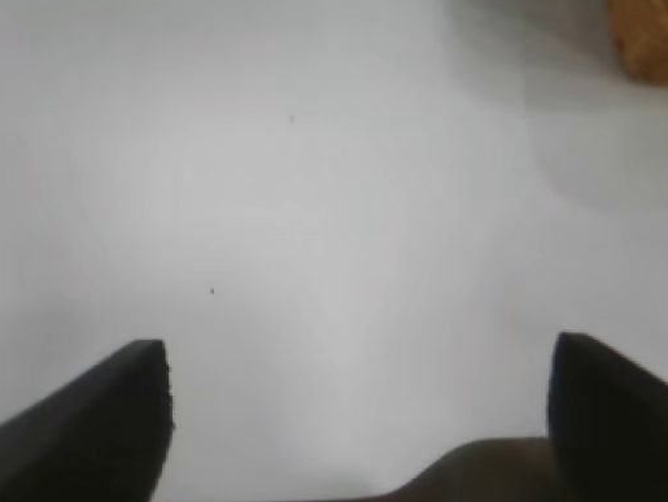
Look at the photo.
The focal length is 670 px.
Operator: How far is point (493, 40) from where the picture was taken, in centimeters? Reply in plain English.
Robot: Seen from the camera, point (493, 40) lies at a depth of 36.3 cm.
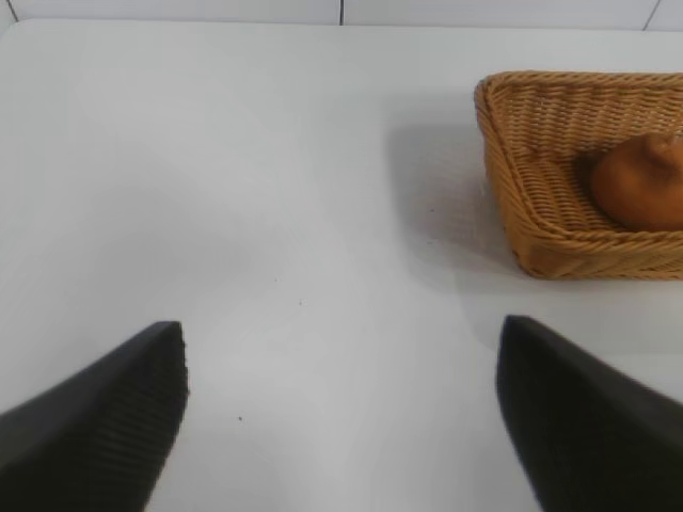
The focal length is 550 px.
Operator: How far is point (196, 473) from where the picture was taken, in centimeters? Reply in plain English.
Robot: Seen from the camera, point (196, 473) lies at a depth of 33.7 cm.
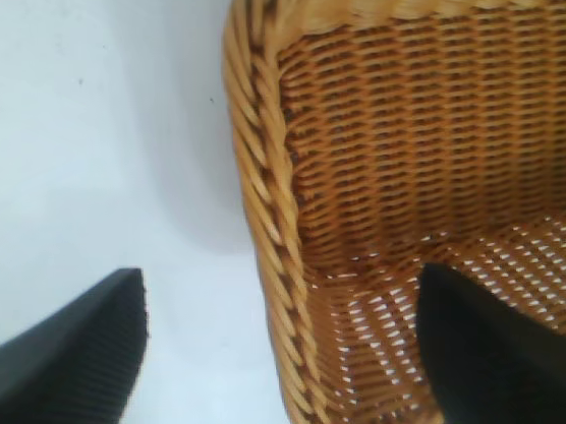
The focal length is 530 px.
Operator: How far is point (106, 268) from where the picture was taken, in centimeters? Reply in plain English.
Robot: Seen from the camera, point (106, 268) lies at a depth of 24.2 cm.
